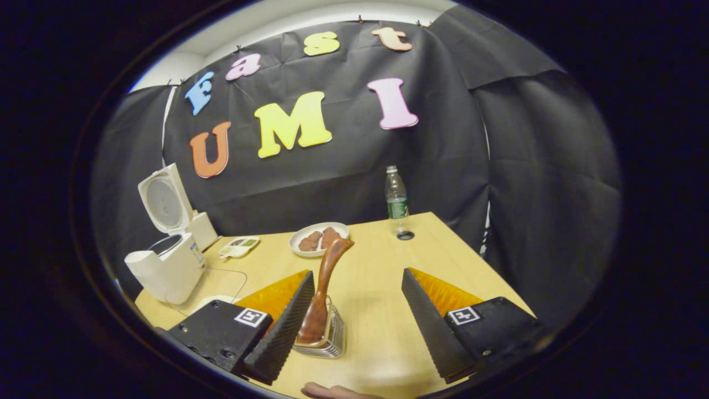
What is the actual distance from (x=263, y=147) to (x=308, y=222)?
0.447m

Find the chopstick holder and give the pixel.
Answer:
(336, 338)

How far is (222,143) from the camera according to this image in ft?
2.117

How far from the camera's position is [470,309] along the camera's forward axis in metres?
0.063

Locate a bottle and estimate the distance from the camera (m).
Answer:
(396, 199), 0.514 m

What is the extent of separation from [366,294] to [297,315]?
256 mm

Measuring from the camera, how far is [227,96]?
0.581m

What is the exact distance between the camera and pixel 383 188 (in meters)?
0.755

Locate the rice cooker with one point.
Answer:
[167,266]

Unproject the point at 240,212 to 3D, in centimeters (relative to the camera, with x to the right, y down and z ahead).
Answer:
(-56.1, 5.3, 73.3)

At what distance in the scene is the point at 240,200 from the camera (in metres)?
0.720

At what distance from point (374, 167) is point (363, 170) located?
49 millimetres

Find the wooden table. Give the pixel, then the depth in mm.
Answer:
(382, 276), 359 mm

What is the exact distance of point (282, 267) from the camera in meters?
0.438

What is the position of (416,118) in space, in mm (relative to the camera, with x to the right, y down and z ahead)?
(263, -415, 662)

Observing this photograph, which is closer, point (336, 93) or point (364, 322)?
point (364, 322)

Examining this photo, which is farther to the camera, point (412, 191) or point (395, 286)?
point (412, 191)

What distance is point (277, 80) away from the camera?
608 millimetres

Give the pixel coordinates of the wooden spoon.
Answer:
(320, 295)

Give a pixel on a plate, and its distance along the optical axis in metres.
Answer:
[318,239], 0.567 metres

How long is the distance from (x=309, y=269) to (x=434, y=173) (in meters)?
0.667

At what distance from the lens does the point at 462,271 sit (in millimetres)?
302

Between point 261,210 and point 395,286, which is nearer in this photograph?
point 395,286
